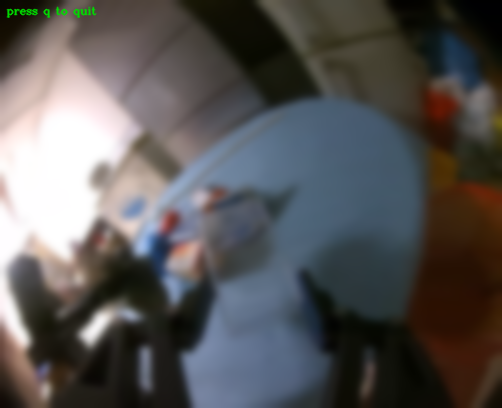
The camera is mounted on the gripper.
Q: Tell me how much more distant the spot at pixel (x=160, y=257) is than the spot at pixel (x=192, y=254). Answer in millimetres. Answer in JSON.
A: {"result_mm": 67}
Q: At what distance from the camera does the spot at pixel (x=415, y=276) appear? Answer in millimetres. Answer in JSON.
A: {"result_mm": 118}
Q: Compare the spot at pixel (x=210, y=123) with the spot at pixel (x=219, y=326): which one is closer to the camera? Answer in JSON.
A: {"result": "spot at pixel (x=219, y=326)"}
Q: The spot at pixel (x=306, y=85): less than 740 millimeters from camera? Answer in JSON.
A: {"result": false}
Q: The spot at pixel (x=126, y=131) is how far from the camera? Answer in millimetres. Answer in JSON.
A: {"result_mm": 1430}
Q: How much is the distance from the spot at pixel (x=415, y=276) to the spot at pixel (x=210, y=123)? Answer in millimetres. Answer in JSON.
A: {"result_mm": 889}
